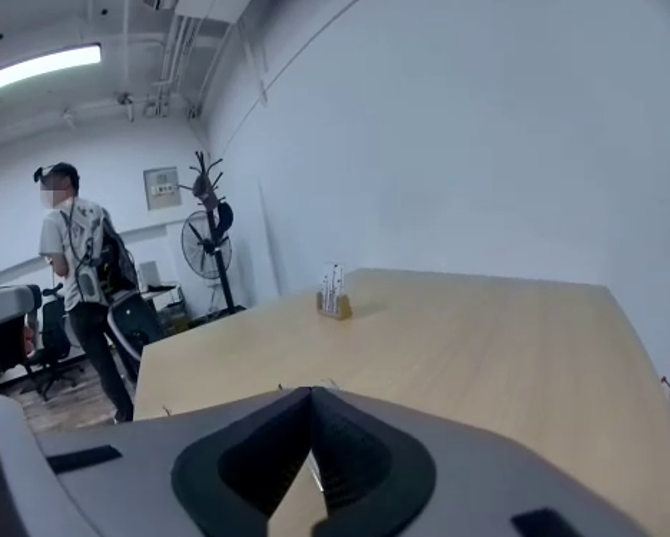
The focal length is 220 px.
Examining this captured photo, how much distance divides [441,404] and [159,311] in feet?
10.406

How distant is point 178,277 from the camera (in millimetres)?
2608

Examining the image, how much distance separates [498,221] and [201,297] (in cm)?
340.5

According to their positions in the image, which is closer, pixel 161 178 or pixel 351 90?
pixel 351 90

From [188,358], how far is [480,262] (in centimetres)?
97.4

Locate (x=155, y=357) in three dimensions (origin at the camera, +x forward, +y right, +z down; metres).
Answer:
(0.429, -0.470, 0.232)

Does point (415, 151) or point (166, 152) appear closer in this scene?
point (415, 151)

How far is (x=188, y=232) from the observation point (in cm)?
237.0

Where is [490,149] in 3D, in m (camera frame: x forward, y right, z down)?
(0.617, 0.534, -0.405)

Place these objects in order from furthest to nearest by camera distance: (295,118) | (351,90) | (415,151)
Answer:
(295,118)
(351,90)
(415,151)

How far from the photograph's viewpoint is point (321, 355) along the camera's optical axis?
1.312 feet

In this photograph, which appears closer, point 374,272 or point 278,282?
point 374,272

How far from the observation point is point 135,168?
6.830 ft

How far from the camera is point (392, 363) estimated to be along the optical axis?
1.139 ft

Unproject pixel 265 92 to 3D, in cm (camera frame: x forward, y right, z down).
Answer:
(141.2, -51.5, -142.0)

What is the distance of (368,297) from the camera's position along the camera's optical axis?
0.694 metres

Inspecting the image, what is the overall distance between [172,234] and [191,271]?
1.966 ft

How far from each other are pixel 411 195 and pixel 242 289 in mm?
2625

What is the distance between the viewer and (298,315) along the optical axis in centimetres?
62.3

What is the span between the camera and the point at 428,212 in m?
0.842

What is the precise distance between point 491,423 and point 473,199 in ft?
2.415

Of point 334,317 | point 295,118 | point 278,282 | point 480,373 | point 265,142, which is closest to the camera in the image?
point 480,373

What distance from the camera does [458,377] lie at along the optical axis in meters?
0.283
